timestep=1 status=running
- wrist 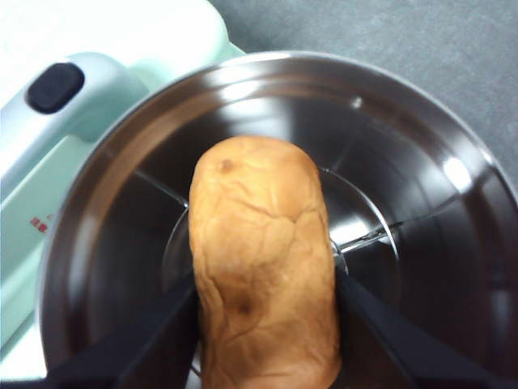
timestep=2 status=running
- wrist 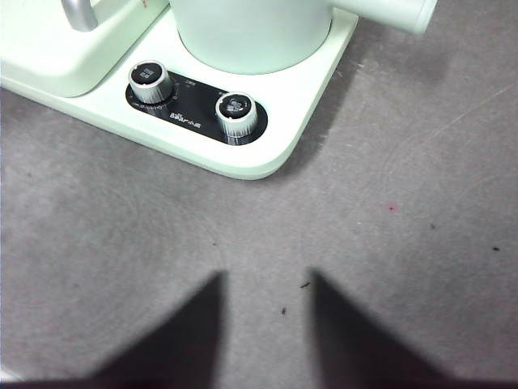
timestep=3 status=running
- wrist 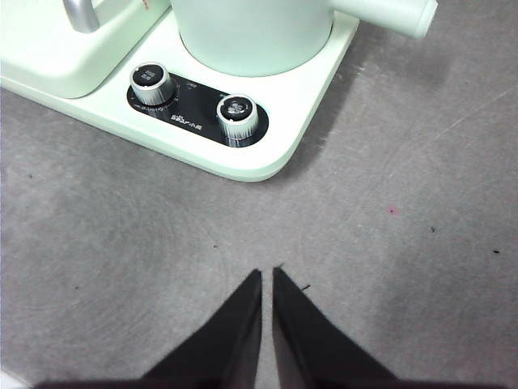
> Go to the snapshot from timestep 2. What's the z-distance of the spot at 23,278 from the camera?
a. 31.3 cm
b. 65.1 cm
a
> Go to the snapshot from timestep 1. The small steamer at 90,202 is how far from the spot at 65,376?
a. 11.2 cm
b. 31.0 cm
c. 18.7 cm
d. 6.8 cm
d
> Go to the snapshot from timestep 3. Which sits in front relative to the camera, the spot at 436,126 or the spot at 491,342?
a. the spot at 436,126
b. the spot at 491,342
b
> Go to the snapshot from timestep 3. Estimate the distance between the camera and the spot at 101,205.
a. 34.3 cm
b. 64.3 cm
a
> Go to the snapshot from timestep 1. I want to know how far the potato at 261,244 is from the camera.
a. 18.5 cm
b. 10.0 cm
b
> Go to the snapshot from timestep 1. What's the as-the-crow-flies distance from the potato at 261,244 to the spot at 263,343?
2.5 cm
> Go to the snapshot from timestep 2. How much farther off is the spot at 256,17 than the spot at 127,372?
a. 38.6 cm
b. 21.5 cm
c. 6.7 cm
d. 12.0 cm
b
